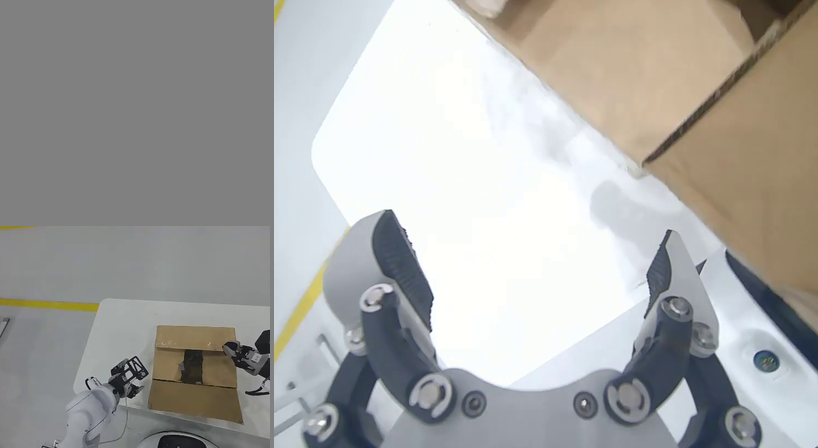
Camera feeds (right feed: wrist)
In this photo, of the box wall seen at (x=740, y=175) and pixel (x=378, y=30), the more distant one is pixel (x=378, y=30).
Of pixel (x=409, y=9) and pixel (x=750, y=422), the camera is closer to pixel (x=750, y=422).
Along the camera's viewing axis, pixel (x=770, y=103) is 13.3cm out.
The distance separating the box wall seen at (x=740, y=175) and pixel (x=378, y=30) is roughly 56.7cm.
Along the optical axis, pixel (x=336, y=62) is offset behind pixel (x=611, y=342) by 60.0cm.
